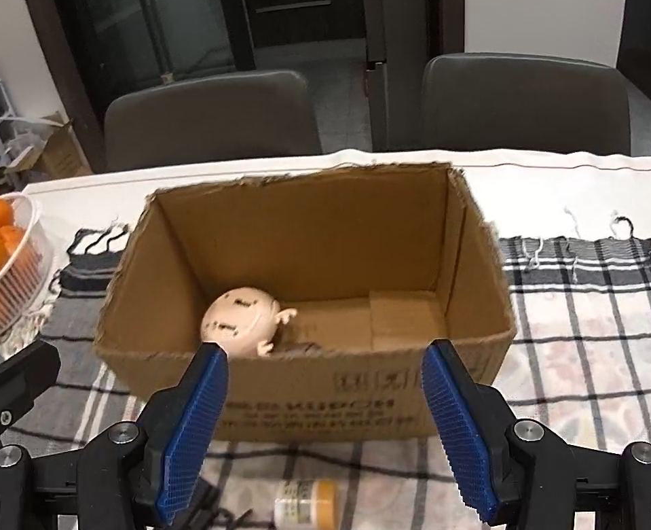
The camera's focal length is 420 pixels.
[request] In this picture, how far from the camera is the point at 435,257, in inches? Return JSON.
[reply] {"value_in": 13.9}
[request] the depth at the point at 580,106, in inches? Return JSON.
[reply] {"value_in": 21.5}
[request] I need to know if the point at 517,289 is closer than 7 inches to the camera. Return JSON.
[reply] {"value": false}
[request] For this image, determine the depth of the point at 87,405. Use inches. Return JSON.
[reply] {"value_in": 13.6}
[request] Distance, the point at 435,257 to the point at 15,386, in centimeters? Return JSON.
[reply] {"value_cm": 31.9}
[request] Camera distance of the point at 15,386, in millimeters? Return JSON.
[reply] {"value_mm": 107}
